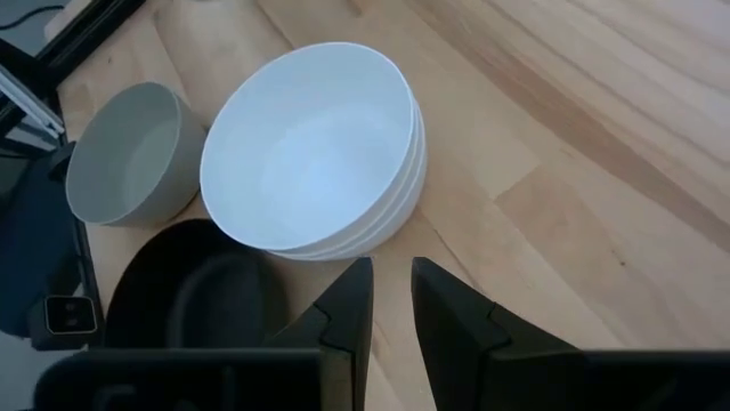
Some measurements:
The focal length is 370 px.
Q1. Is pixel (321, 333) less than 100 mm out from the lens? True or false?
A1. true

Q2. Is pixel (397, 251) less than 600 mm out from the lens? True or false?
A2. true

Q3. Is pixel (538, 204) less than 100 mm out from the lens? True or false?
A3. false

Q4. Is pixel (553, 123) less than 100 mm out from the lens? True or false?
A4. false

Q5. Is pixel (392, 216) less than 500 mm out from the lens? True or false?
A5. true

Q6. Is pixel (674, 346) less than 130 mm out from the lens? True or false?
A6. false

